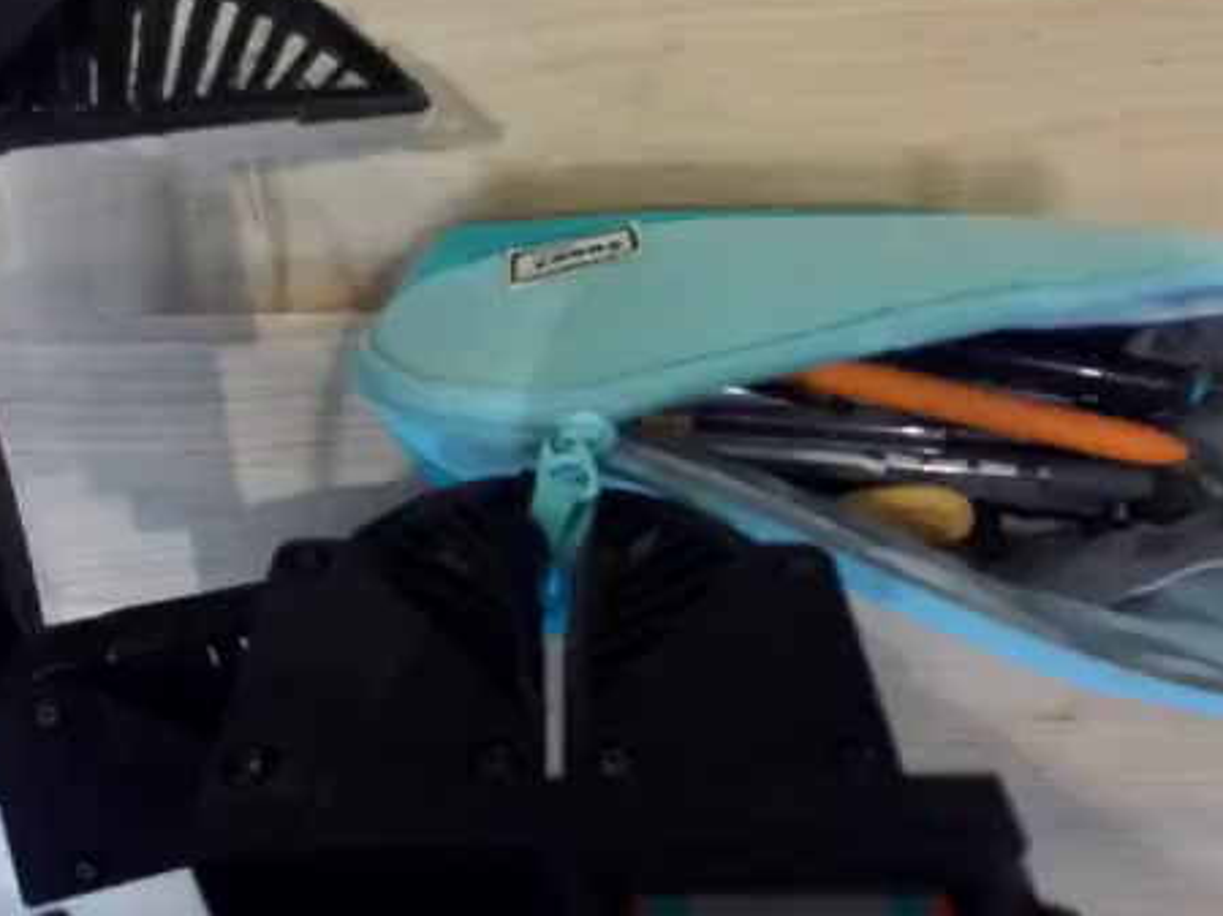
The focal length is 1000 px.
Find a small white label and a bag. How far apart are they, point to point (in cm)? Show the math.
Small white label: pixel (566, 262), depth ≈ 22.1 cm
Bag: pixel (805, 305), depth ≈ 20.1 cm
Offset across the image ≈ 4.9 cm
Depth offset = 22.1 − 20.1 = 2.0 cm
Distance = √(offset across the image² + depth offset²) = √(4.9² + 2.0²) = 5.3 cm
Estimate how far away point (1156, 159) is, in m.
0.276
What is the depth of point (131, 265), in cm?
29.9
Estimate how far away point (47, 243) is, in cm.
30.0
